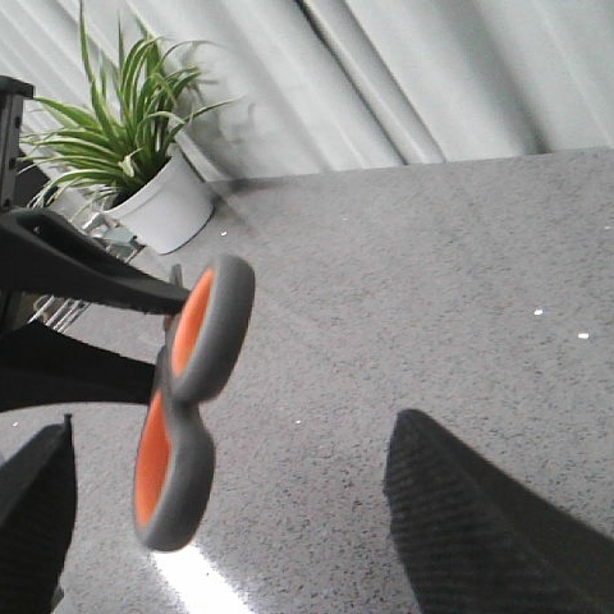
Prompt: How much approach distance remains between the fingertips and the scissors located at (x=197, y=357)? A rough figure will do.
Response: Around 4 centimetres.

